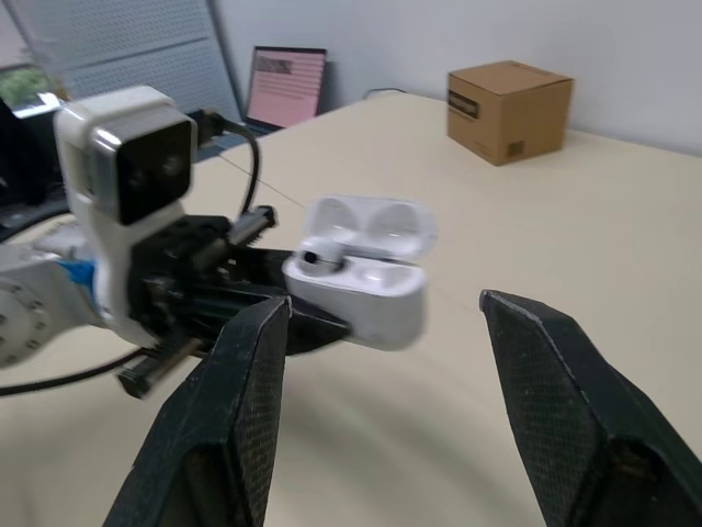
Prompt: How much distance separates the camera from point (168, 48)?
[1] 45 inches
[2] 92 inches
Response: 1

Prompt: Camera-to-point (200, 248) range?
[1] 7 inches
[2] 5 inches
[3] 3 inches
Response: 1

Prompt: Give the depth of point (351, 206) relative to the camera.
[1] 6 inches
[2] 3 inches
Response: 1

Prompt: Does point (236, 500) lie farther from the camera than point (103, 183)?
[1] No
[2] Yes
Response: 1

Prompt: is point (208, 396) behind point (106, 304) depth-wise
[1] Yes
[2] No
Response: 2

